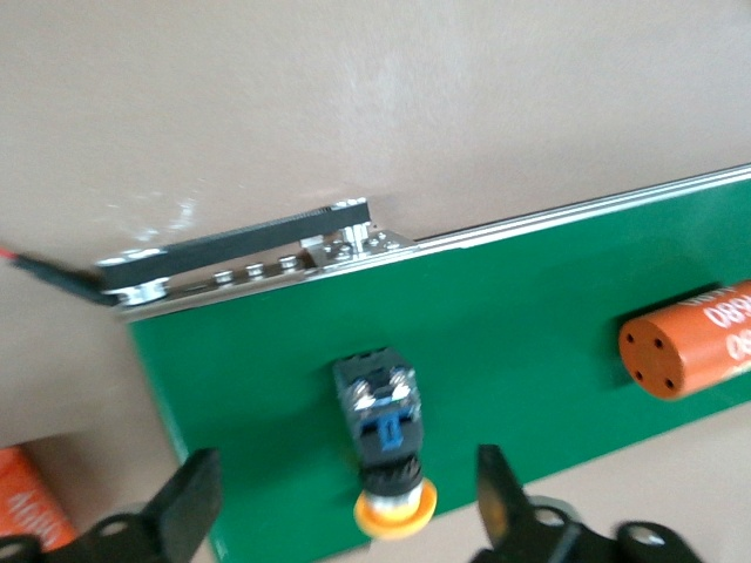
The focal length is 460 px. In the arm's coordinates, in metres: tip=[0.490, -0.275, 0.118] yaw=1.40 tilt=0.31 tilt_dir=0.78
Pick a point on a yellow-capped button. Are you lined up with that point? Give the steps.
Yellow-capped button: at (383, 439)
Spot straight below the gripper: (327, 387)
Gap right in the picture ~ 0.017 m
Gap up in the picture ~ -0.009 m
Picture right, in the arm's axes = (cos(yaw), sin(yaw)) = (cos(1.40), sin(1.40)) = (0.170, 0.985)
Picture up, in the arm's axes = (-sin(yaw), cos(yaw)) = (-0.985, 0.170)
Move = gap right * picture right + gap up * picture up = 0.017 * (0.170, 0.985) + (-0.009) * (-0.985, 0.170) = (0.012, 0.015) m
New position = tip + move = (0.490, -0.275) + (0.012, 0.015) = (0.502, -0.260) m
Distance to move = sqrt(0.012**2 + 0.015**2) = 0.019 m
Lined up (within 0.02 m)? 0.019 < 0.02, so yes
